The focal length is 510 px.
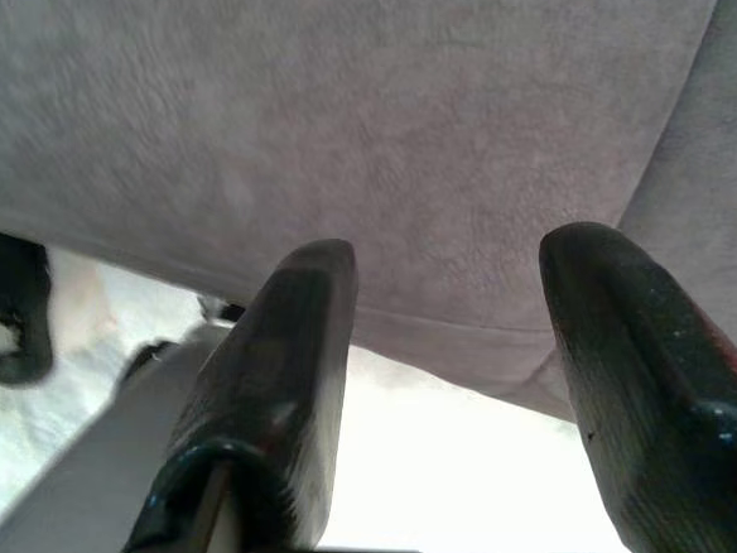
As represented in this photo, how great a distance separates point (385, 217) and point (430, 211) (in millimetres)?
21

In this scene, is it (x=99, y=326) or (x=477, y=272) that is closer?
(x=477, y=272)

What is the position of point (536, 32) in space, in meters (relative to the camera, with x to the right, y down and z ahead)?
(0.072, -0.104, 0.212)

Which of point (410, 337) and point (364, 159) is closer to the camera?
point (364, 159)

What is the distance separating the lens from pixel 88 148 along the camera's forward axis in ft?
0.699

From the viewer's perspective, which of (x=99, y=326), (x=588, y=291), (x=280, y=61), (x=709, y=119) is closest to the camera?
(x=588, y=291)

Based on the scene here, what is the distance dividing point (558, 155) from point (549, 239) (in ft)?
0.507

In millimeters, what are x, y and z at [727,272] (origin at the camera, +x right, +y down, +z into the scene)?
(186, -2, 259)

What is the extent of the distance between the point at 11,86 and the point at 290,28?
0.365 ft

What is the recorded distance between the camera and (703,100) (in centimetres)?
24.2

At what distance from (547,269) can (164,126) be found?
0.568 feet

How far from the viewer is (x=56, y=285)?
616 mm

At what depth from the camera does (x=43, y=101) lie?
0.664ft

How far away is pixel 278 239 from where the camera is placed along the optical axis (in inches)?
9.44

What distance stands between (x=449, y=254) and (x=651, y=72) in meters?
0.126

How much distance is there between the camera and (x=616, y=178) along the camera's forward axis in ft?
0.800

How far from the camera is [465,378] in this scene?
1.044ft

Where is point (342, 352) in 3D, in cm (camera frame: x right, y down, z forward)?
(-0.4, 1.1, 7.4)

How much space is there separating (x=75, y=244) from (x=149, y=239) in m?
0.043

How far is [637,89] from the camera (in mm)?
232

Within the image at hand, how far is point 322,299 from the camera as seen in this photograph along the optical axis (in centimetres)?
7.0

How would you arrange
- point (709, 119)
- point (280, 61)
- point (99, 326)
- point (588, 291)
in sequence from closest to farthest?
point (588, 291) → point (280, 61) → point (709, 119) → point (99, 326)

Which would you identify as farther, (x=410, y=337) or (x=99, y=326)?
(x=99, y=326)
